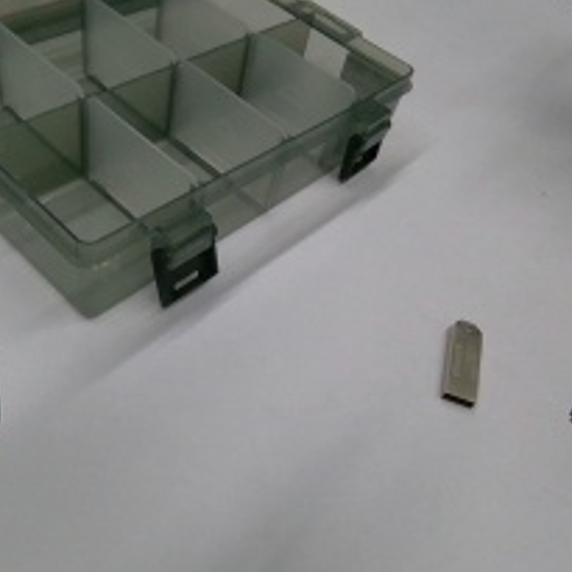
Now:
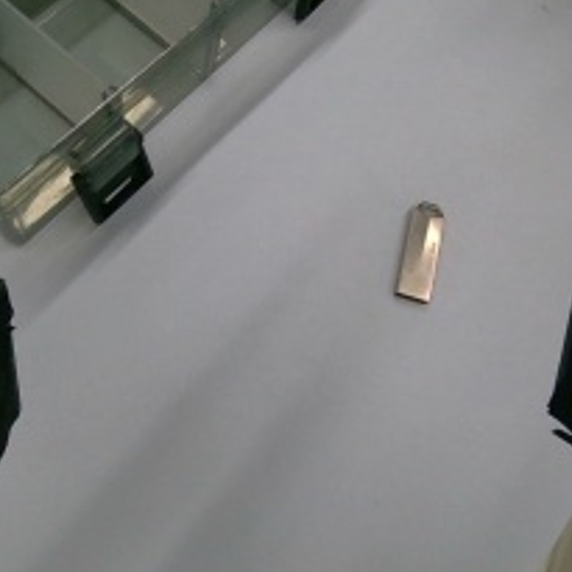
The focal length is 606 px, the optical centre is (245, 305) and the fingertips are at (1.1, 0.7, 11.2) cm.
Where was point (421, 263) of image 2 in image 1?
[464, 370]
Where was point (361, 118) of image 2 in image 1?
[399, 254]
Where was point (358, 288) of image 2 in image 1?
[406, 388]
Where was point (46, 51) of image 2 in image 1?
[145, 157]
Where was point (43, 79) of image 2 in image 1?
[129, 193]
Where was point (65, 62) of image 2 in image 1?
[163, 164]
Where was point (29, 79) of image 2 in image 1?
[116, 195]
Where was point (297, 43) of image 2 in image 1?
[340, 197]
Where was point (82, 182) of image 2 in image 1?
[161, 257]
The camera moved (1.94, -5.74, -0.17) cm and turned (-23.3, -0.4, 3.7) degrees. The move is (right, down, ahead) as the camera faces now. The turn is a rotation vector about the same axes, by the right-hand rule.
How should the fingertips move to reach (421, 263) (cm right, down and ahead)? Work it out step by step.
Same point in image 1: (464, 370)
Lens distortion: small
Corrected for the turn = (464, 370) rotated by (23.3, 0.4, -3.7) degrees = (475, 102)
Parallax in y = 102 - 263 = -161 px
Pixels from centre = 102 - 305 = -203 px
Depth = (focal length * move down - pixels from centre * move ahead) / parallax = (606 * (-5.74) - (-203) * (-0.17)) / (-161) = (-3478.44 - 34.51) / (-161) = -3512.95 / (-161) = 21.8 cm
Right of the camera = (x - centre x) * depth / focal length = (421 - 245) * 21.8 / 606 = 6.3 cm
Down from the camera = (y - centre y) * depth / focal length = (263 - 305) * 21.8 / 606 = -1.5 cm
From the fingertips = (right, down, depth) - fingertips = (6.3, -1.5, 21.8) - (1.1, 0.7, 11.2) = (5.2, -2.2, 10.6) cm
Between the fingers? no
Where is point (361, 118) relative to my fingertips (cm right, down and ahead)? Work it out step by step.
Same point in image 1: (399, 254)
Lens distortion: small
Corrected for the turn = (399, 254) rotated by (23.3, 0.4, -3.7) degrees = (412, -31)
Parallax in y = -31 - 118 = -149 px
Pixels from centre = -31 - 305 = -336 px
Depth = (focal length * move down - pixels from centre * move ahead) / parallax = (606 * (-5.74) - (-336) * (-0.17)) / (-149) = (-3478.44 - 57.12) / (-149) = -3535.56 / (-149) = 23.7 cm
Right of the camera = (x - centre x) * depth / focal length = (361 - 245) * 23.7 / 606 = 4.5 cm
Down from the camera = (y - centre y) * depth / focal length = (118 - 305) * 23.7 / 606 = -7.3 cm
From the fingertips = (right, down, depth) - fingertips = (4.5, -7.3, 23.7) - (1.1, 0.7, 11.2) = (3.4, -8.0, 12.5) cm
Between the fingers? no
